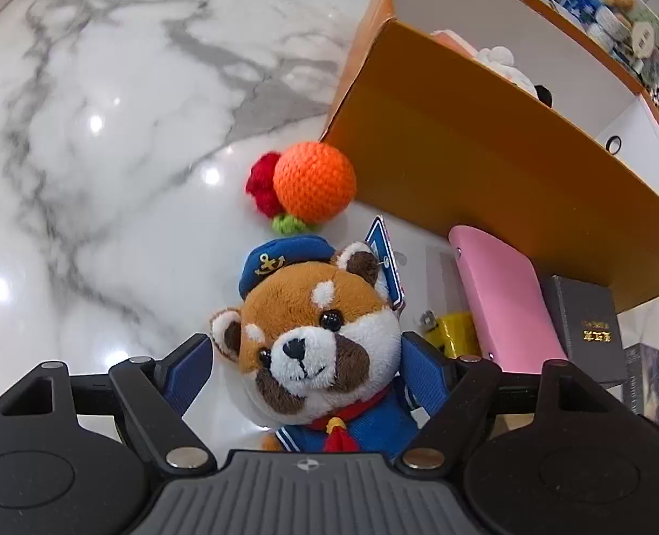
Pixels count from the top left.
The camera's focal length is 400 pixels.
Query: How far is point (x=492, y=305) from where the picture was taken (millimeters)? Roughly is fine.
Result: 195 mm
Query: Estimate the camera's range to point (x=171, y=296). Give it in millimeters. Roughly is fine.
Result: 184 mm
Query: How far away does point (x=15, y=188) sit from the point where this was shot (millimeters)? Roughly is fine.
Result: 172 mm
Query: please estimate depth for point (x=59, y=167)
Give it in millimeters. Roughly is fine.
Result: 187 mm
Query: So is point (x=157, y=244) further from the camera than 80 mm, would you say? Write 1 for yes and 0 for no.
Result: 1
Query: Can you tell how far point (x=491, y=282) is from the camera (millimeters)? Roughly is fine.
Result: 207 mm
Query: how far is point (x=157, y=244) from point (x=79, y=218) in real life
Give it in millimeters. Roughly is fine.
Result: 47 mm
Query: How far does the camera sit from point (x=79, y=218) (millimeters)? Roughly is fine.
Result: 181 mm
